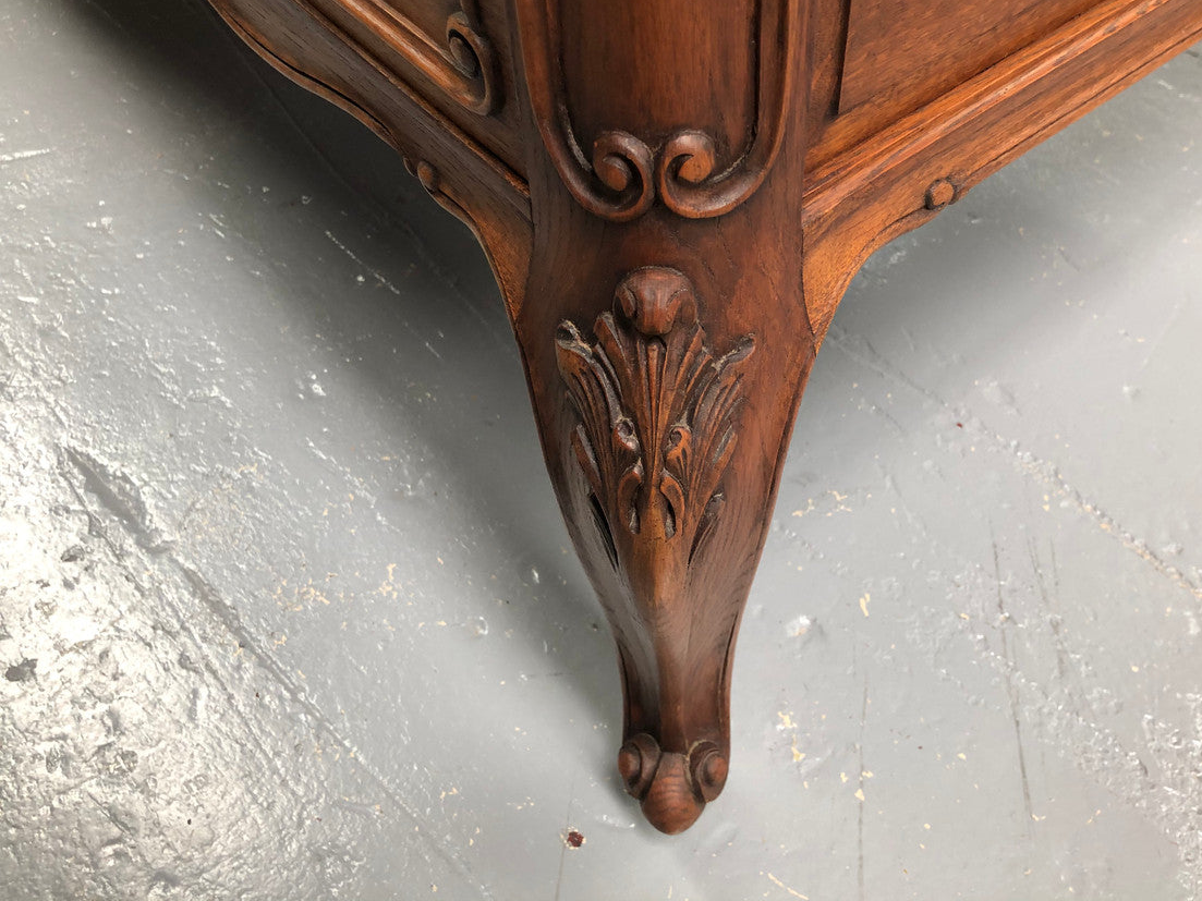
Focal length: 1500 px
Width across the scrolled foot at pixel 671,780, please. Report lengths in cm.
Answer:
3.8
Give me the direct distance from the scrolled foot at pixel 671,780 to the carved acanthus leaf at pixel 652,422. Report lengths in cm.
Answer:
17.8
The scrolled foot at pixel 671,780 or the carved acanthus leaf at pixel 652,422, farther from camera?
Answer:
scrolled foot
